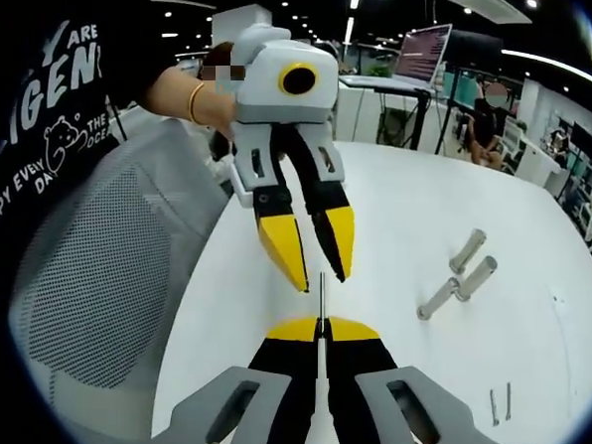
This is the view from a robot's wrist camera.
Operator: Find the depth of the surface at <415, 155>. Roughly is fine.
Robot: About 47 centimetres
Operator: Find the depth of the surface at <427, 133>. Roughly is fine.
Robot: About 156 centimetres
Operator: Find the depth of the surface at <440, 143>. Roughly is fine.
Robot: About 141 centimetres
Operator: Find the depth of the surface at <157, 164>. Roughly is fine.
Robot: About 23 centimetres
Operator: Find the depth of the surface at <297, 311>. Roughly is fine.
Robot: About 20 centimetres
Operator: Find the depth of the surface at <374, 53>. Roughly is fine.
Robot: About 329 centimetres
